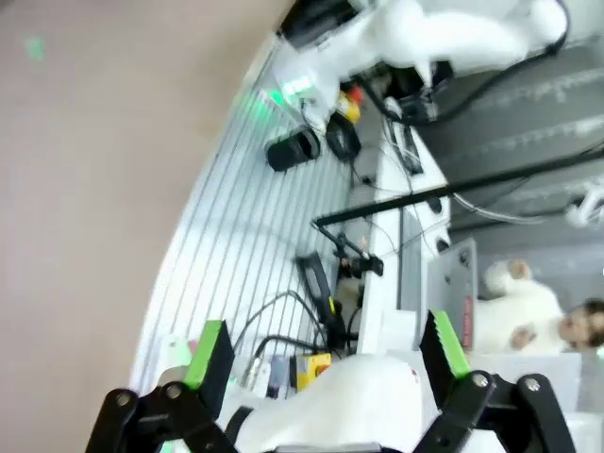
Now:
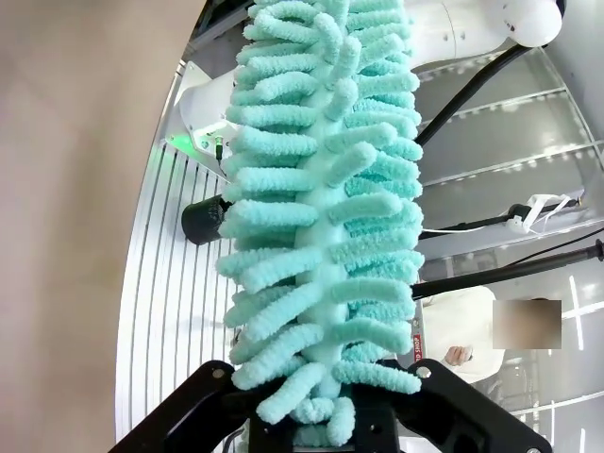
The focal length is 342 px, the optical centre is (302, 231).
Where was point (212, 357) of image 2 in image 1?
[271, 264]
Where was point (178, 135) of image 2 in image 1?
[270, 88]
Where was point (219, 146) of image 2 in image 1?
[304, 104]
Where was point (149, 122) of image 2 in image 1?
[249, 54]
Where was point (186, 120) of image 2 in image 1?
[279, 78]
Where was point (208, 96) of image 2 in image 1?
[294, 60]
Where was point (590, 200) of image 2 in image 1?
out of view
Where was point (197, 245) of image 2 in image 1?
[275, 171]
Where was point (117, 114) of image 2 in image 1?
[227, 43]
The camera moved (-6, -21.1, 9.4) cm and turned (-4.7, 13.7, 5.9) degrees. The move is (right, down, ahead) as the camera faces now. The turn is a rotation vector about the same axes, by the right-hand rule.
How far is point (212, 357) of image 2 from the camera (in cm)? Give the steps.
Same point in image 1: (271, 264)
Lens distortion: too large to triangulate
Estimated depth ≈ 60.7 cm
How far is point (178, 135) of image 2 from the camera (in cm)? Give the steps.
Same point in image 1: (270, 88)
Lens distortion: too large to triangulate
Estimated depth ≈ 63.0 cm
